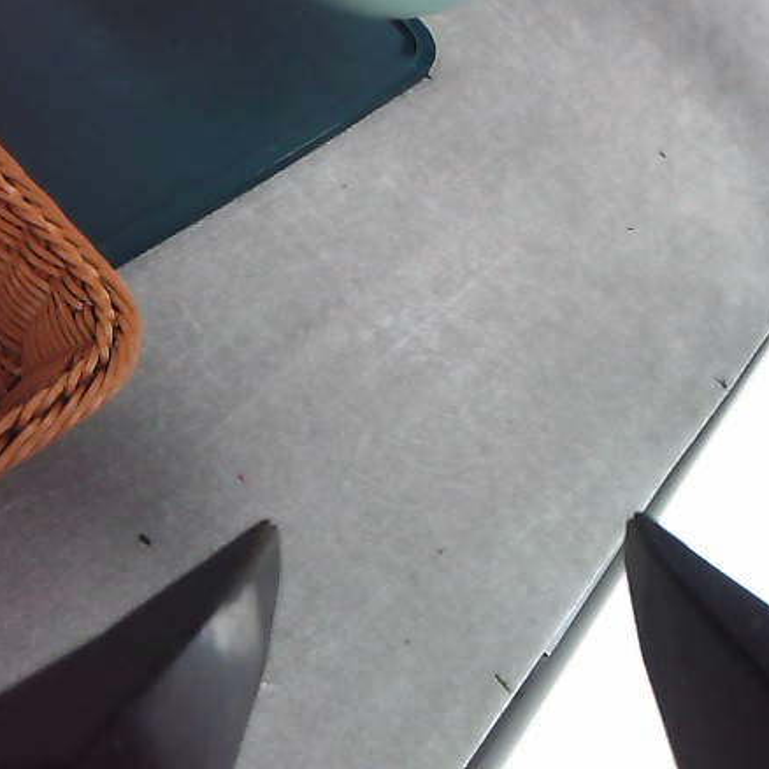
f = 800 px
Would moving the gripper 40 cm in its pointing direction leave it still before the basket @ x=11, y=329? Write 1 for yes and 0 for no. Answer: 0
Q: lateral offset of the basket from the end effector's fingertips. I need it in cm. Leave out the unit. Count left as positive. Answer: 16.7
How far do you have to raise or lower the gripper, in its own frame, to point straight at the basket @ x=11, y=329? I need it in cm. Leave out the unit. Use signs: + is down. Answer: 2.7
